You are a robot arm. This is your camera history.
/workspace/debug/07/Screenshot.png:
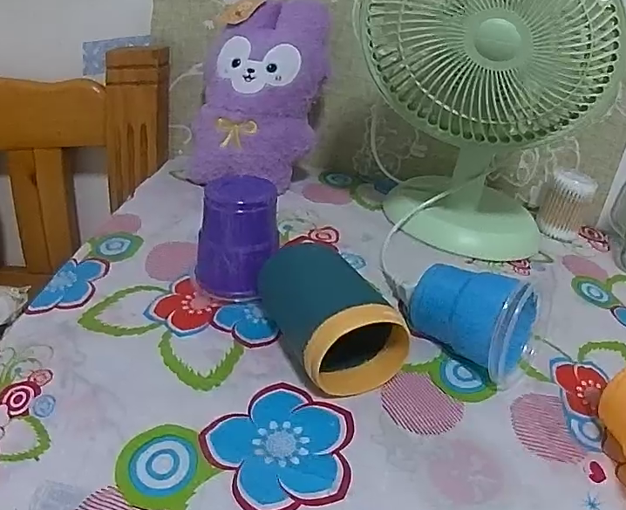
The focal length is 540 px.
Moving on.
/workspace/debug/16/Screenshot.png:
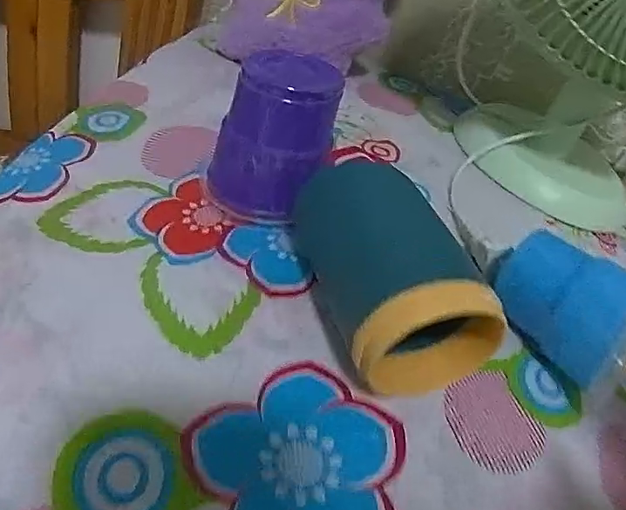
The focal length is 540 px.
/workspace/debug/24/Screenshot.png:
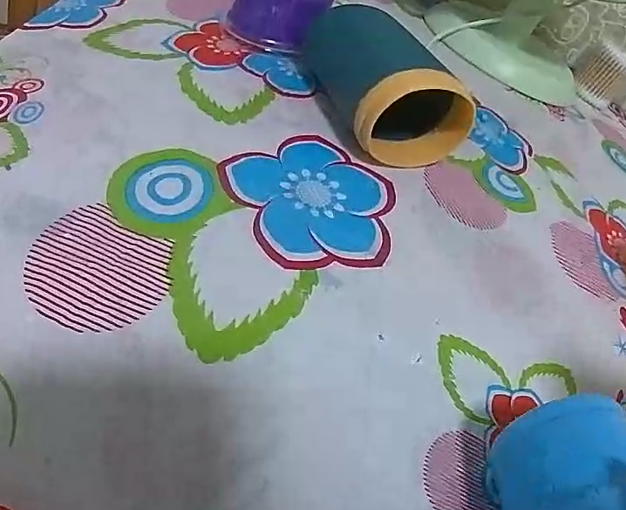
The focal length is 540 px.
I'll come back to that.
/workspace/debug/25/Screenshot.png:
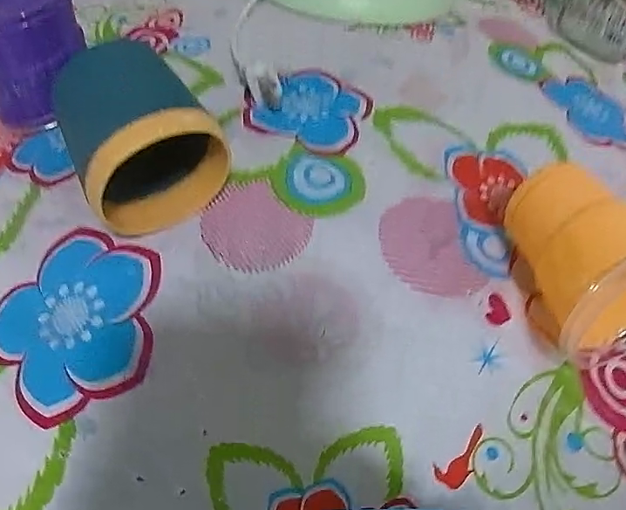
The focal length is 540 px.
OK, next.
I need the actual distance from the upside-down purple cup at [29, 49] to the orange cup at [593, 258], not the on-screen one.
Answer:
roughly 29.5 centimetres
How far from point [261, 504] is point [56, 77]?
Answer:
The distance is about 23.6 centimetres.
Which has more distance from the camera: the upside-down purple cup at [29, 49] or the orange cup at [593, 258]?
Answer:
The more distant is the upside-down purple cup.
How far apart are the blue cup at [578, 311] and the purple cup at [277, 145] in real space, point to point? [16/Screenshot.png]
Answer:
It's about 16.3 centimetres.
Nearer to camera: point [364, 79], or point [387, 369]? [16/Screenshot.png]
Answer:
Point [387, 369] is nearer the lens.
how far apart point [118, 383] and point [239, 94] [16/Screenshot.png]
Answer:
14.5 centimetres
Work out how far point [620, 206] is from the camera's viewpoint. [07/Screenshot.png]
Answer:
About 55.4 centimetres from the camera.
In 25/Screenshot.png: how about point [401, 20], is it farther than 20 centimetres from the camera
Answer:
yep
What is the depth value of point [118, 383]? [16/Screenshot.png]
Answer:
That's 19.6 centimetres.
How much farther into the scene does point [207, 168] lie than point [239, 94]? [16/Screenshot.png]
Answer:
Just about 3.9 centimetres.
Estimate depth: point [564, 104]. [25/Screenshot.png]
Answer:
Depth: 36.1 centimetres.
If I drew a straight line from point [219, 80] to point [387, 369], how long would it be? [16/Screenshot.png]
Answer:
About 29.1 centimetres apart.
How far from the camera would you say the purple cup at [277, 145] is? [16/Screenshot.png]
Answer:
The camera is 26.0 centimetres from the purple cup at [277, 145].
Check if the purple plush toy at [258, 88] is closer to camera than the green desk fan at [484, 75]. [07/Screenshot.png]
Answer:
nope
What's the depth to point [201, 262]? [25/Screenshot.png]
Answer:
Roughly 23.9 centimetres from the viewpoint.
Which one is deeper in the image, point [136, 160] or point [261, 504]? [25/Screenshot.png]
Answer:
point [136, 160]
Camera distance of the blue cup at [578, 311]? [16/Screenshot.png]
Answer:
22.8 centimetres.
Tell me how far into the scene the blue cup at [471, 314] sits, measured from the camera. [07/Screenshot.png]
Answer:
The camera is 32.9 centimetres from the blue cup at [471, 314].
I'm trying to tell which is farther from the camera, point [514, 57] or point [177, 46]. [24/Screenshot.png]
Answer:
My answer is point [514, 57].
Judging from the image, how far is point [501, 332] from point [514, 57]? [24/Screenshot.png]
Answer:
The distance is about 33.4 centimetres.
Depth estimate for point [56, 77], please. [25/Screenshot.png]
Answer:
It's 25.5 centimetres away.
